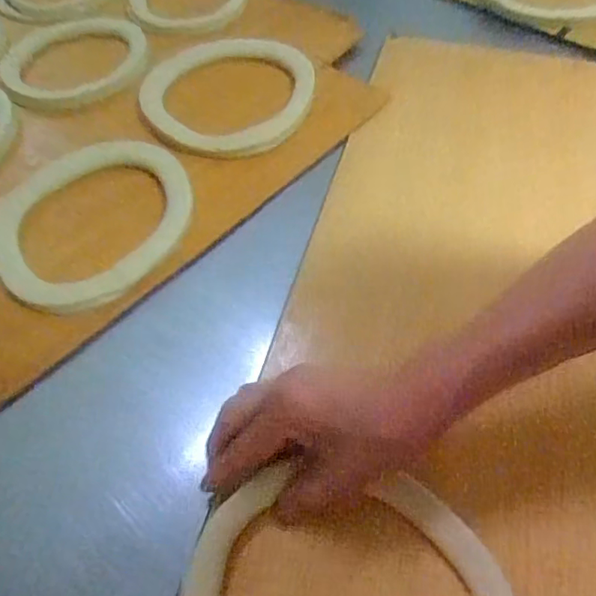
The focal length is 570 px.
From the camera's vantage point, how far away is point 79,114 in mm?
592

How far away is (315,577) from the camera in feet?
1.072

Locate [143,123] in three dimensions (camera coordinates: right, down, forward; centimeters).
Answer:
(-15.3, -17.2, 57.0)

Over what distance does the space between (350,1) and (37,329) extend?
0.544m

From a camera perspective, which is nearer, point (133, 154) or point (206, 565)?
point (206, 565)

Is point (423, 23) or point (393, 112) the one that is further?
point (423, 23)

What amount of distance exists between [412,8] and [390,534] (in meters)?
0.605

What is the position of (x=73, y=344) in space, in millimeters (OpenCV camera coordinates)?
(-167, 35, 425)

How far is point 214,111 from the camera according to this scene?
59.0 centimetres

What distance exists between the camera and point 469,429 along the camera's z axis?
0.392 m

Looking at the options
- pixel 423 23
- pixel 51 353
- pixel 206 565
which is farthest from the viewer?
pixel 423 23

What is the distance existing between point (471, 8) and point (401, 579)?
634 millimetres

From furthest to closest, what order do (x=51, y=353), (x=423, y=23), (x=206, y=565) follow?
(x=423, y=23) → (x=51, y=353) → (x=206, y=565)

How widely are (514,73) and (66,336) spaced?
1.718 feet

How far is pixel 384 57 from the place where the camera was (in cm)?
61.5

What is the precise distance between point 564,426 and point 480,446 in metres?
0.057

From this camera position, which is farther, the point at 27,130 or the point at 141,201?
the point at 27,130

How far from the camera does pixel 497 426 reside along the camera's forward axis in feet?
1.280

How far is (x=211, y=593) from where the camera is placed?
12.53 inches

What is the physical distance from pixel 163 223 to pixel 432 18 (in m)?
0.419

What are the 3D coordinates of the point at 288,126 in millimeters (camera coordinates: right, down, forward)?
(-10, -165, 558)

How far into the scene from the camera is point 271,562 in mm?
330

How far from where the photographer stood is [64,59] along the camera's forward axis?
673 mm
